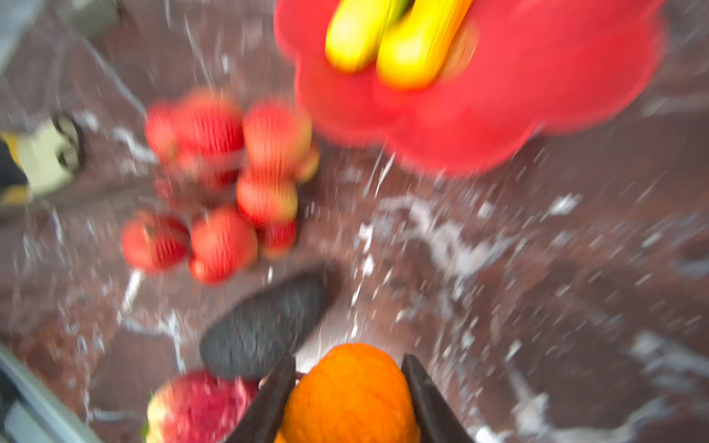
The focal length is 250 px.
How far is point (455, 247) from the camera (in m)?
0.18
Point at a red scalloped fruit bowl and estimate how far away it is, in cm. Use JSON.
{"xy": [565, 60], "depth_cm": 17.0}
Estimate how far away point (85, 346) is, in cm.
23.6
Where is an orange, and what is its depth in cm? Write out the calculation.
Position in the image: (350, 400)
Endpoints: (291, 393), (409, 393)
Span in pixels = 409 - 291 = 118 px
Real span: about 3.7 cm
Depth = focal length * real span / span in pixels = 250 * 3.7 / 118 = 7.8 cm
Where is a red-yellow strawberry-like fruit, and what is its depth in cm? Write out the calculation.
Position in the image: (277, 126)
Endpoints: (244, 138), (311, 138)
Span in pixels = 311 - 244 = 67 px
Real span: about 3.5 cm
Depth = focal length * real span / span in pixels = 250 * 3.5 / 67 = 13.1 cm
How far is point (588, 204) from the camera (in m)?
0.17
